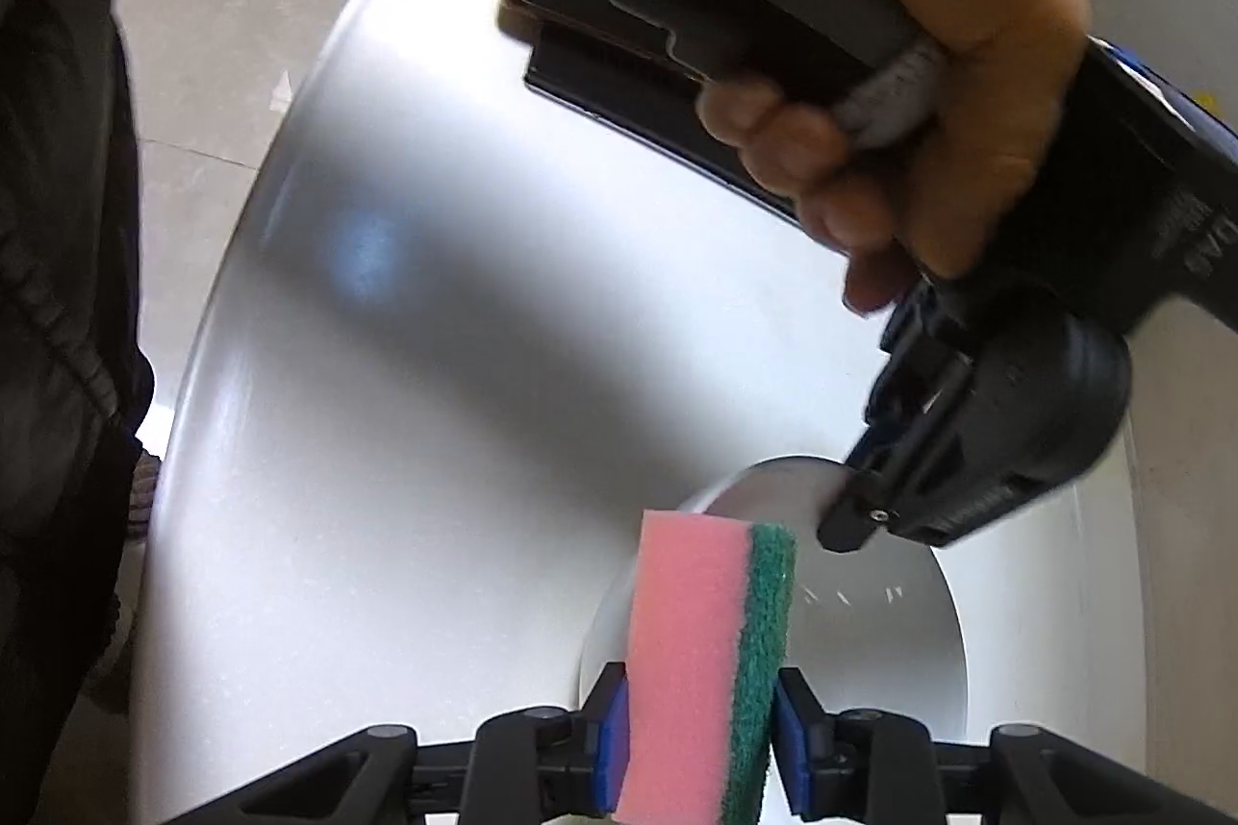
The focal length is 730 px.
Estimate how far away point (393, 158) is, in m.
0.269
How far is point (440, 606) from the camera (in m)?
0.256
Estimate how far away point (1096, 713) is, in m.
0.517
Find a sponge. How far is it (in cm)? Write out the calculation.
Position in the image: (714, 580)
Edges: (627, 667), (774, 684)
Span in the image = √((774 - 627)² + (684 - 667)²) = 148 px
True span ≈ 2.7 cm
Depth = focal length · true span / span in the image = 730 · 2.7 / 148 = 13.3 cm
